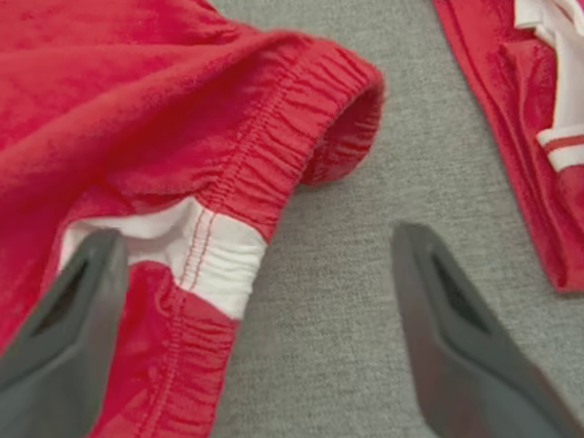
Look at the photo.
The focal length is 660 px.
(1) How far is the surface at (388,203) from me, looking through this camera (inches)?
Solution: roughly 8.3 in
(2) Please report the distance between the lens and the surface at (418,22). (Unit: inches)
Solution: roughly 9.9 in
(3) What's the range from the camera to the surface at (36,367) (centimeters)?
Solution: roughly 7.8 cm
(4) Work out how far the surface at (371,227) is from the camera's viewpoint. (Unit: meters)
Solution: roughly 0.206 m
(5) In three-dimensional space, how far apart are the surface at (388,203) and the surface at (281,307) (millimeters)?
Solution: roughly 48 mm
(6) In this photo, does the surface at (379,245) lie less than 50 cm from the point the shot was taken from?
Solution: yes
